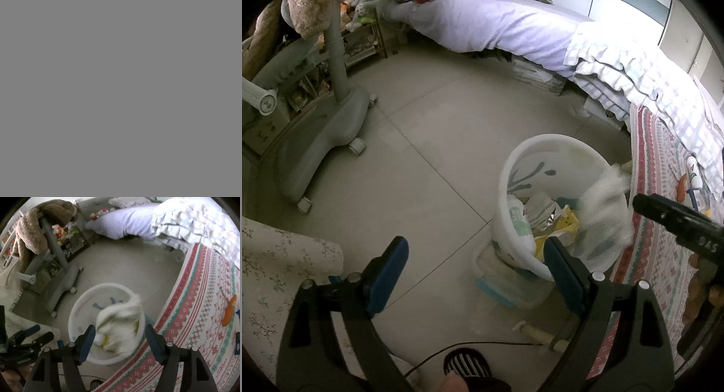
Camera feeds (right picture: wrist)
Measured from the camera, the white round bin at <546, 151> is 0.240 metres away.
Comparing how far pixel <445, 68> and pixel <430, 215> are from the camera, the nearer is pixel <430, 215>.
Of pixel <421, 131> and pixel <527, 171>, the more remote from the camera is pixel <421, 131>.
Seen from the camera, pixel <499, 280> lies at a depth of 0.309 metres.
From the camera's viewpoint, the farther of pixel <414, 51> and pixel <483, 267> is pixel <414, 51>.
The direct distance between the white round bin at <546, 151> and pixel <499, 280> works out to 0.236 metres.
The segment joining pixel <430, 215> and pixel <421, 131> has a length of 0.317 metres.
